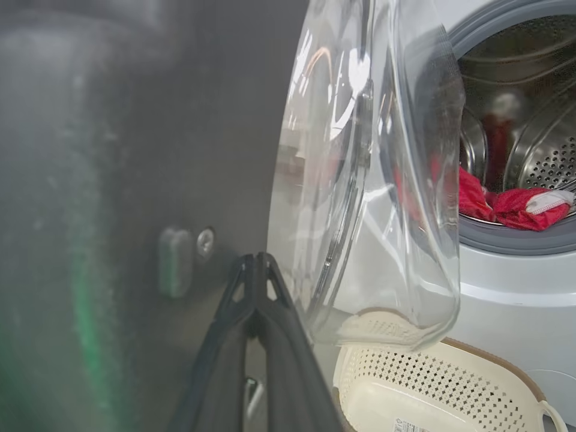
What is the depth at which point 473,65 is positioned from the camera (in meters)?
0.624

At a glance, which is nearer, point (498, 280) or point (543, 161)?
point (498, 280)

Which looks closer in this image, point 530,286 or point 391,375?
point 530,286

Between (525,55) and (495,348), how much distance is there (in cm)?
54.5

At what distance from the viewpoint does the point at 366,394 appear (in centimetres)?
55.1

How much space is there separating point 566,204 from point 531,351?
233 mm

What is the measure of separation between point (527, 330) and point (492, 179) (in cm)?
36.5

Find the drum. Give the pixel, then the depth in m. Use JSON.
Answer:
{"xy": [572, 120], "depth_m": 0.592}

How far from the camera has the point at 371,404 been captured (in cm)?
53.5

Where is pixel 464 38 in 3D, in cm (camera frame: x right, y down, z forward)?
(21.3, -21.5, 36.0)

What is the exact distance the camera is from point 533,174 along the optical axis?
0.662 m

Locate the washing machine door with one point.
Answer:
(61,180)

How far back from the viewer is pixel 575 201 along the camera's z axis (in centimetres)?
44.9

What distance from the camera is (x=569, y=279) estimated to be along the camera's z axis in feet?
1.398

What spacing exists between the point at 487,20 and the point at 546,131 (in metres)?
0.412

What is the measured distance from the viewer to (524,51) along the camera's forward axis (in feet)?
1.877

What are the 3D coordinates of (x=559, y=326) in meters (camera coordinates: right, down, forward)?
(0.392, 0.159, 0.442)

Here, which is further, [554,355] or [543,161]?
[543,161]

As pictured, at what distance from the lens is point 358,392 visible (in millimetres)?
551
